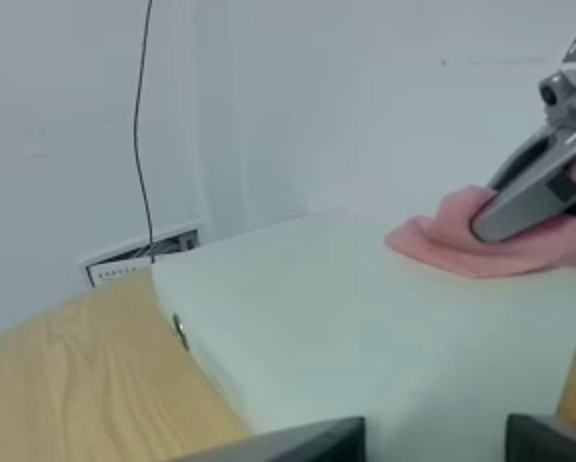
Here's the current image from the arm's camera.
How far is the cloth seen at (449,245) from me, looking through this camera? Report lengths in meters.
0.204 m
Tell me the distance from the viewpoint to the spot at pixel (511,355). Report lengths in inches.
3.8 in
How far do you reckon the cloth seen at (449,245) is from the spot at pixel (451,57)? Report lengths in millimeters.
264 mm
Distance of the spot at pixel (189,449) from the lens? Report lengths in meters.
0.175 m
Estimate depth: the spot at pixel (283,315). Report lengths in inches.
6.9 in
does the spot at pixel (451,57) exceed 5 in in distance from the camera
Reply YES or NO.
YES
